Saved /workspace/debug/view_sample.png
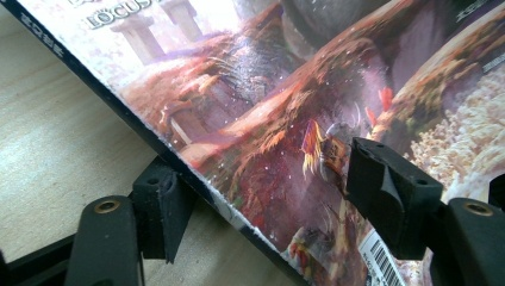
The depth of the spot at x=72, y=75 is 108 millimetres.
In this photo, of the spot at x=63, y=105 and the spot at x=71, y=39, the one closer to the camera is the spot at x=71, y=39.
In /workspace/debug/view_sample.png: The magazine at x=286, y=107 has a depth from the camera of 91 millimetres.
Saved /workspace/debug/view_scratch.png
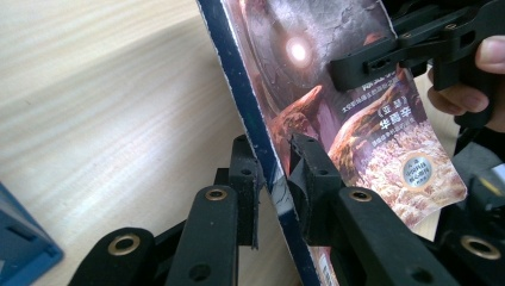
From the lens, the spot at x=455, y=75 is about 186 millimetres away.
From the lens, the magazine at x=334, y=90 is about 176 millimetres away.
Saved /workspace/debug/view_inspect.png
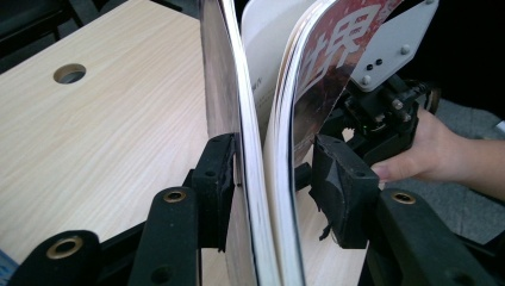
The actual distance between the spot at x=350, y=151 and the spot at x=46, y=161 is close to 395 millimetres.
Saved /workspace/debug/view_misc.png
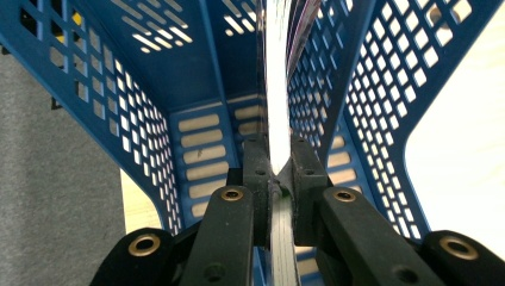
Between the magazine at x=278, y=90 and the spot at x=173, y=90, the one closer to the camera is the magazine at x=278, y=90.
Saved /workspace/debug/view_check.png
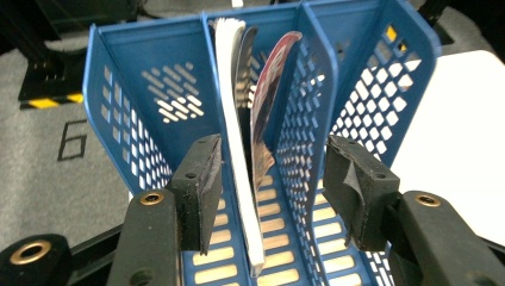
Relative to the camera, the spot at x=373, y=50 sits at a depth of 260 millimetres.
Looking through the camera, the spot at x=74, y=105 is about 1269 millimetres away.
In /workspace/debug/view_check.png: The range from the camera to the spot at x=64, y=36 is 1427 millimetres.
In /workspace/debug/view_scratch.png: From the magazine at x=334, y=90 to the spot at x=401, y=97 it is 55 millimetres.
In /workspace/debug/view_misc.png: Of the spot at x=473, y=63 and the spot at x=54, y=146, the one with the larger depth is the spot at x=54, y=146.
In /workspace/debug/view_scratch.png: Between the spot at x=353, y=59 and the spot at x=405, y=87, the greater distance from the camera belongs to the spot at x=405, y=87.
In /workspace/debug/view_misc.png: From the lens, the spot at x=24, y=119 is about 1049 millimetres away.
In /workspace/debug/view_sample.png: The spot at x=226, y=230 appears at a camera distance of 105 millimetres.
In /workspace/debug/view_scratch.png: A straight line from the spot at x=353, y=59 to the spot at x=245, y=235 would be 134 millimetres long.
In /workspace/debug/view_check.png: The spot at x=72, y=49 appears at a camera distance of 1463 millimetres.
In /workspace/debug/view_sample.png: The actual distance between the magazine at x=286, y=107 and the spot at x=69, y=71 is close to 93 millimetres.
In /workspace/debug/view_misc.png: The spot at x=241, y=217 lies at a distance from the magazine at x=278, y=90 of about 51 millimetres.
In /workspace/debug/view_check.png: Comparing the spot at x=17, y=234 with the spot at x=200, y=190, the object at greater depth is the spot at x=17, y=234.
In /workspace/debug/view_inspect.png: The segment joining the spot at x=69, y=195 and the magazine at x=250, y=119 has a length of 333 millimetres.
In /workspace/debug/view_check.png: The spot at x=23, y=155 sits 1124 millimetres from the camera.
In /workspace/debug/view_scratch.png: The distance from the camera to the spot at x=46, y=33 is 219 millimetres.
